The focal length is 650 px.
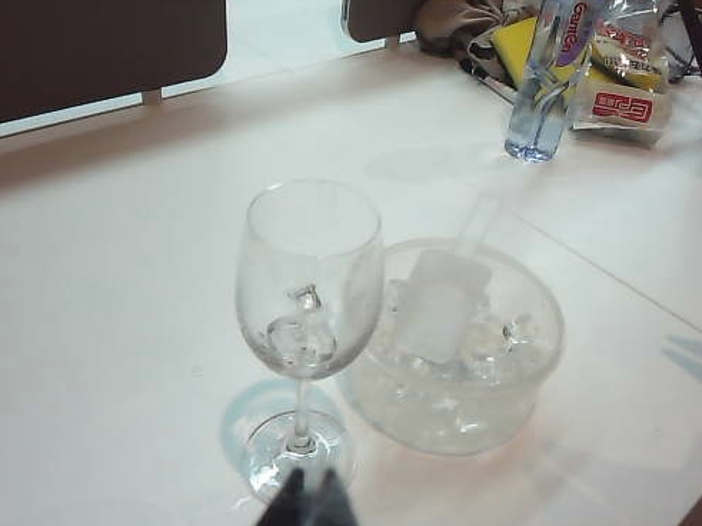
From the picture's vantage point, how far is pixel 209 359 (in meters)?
0.497

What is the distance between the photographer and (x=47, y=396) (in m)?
0.461

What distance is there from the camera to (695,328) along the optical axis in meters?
0.566

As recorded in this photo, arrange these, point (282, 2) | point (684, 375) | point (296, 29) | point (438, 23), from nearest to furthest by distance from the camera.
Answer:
1. point (684, 375)
2. point (438, 23)
3. point (296, 29)
4. point (282, 2)

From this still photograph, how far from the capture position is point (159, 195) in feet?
2.139

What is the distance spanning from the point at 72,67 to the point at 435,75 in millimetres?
488

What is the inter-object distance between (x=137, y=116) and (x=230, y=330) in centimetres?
37.0

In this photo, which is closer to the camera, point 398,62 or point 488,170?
point 488,170

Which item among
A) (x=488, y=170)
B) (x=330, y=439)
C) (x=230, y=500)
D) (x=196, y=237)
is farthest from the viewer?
(x=488, y=170)

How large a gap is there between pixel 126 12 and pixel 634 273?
0.591 m

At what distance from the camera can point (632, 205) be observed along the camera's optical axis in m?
0.710

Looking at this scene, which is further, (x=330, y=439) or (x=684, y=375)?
(x=684, y=375)

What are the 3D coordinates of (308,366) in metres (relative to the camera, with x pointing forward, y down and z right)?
(0.329, 0.052, -0.021)

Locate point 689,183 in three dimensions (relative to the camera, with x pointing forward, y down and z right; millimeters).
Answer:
(758, -94, 403)

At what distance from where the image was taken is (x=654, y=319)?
0.569m

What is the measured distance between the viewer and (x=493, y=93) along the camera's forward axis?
906mm

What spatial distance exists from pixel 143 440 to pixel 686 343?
0.439m

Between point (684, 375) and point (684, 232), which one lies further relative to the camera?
point (684, 232)

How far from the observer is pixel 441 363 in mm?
463

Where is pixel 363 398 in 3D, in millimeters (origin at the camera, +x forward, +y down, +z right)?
(480, 99, 10)

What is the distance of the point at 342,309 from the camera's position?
0.312 meters

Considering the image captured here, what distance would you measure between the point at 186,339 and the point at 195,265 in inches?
3.46

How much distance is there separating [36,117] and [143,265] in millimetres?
297
